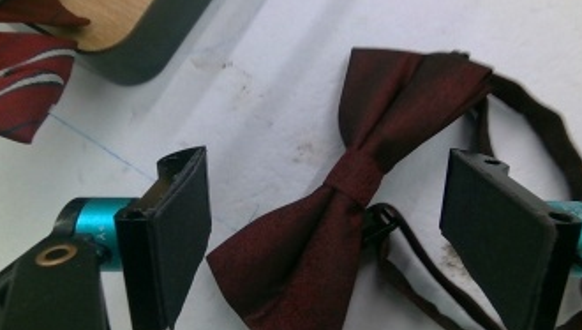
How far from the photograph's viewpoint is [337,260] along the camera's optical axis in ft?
0.40

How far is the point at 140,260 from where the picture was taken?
6.9 cm

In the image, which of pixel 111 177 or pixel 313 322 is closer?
pixel 313 322

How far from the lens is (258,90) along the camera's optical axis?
16.9cm

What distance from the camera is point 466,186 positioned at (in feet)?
0.31

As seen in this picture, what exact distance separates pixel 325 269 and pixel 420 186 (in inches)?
2.24

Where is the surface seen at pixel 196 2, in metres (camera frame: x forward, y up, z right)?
(0.173, 0.075, -0.043)

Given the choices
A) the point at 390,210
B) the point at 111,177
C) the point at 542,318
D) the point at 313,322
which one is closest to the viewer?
the point at 542,318

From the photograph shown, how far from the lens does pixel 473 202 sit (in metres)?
0.09

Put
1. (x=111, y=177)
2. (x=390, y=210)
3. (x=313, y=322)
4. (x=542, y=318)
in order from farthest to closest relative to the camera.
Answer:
(x=111, y=177) > (x=390, y=210) > (x=313, y=322) > (x=542, y=318)

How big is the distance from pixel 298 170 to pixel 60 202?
103 mm

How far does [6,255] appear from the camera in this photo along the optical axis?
16.0 centimetres

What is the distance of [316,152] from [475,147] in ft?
0.21

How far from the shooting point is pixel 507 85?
0.15 metres

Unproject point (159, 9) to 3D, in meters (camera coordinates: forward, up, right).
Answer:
(0.152, 0.063, -0.053)

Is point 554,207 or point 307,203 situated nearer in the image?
point 554,207

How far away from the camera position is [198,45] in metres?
0.18

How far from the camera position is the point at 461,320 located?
0.14 meters

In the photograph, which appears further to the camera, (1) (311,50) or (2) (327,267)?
(1) (311,50)

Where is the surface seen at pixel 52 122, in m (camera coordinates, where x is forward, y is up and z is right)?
(0.174, 0.020, -0.110)

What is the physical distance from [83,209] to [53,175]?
10.8cm

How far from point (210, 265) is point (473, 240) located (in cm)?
8.9

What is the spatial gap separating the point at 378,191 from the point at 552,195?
0.07 meters
